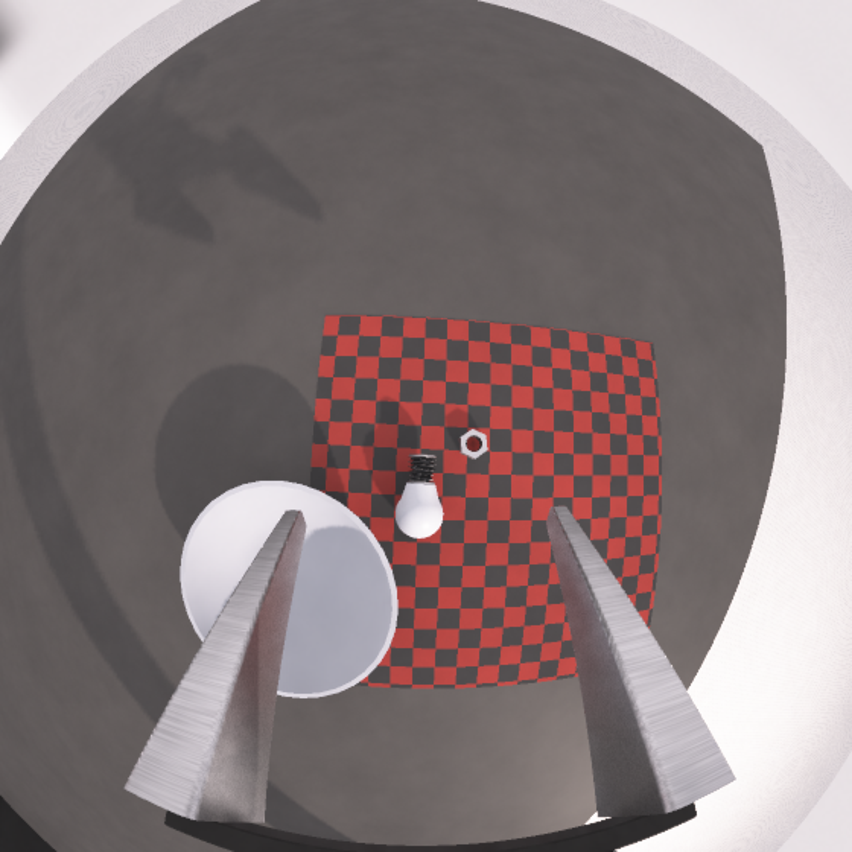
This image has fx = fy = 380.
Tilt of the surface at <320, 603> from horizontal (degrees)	0
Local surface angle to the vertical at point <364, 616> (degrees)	46
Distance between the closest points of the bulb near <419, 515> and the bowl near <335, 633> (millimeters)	18
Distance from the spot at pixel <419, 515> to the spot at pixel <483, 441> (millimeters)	61
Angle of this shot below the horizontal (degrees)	81
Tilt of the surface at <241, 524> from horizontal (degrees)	48
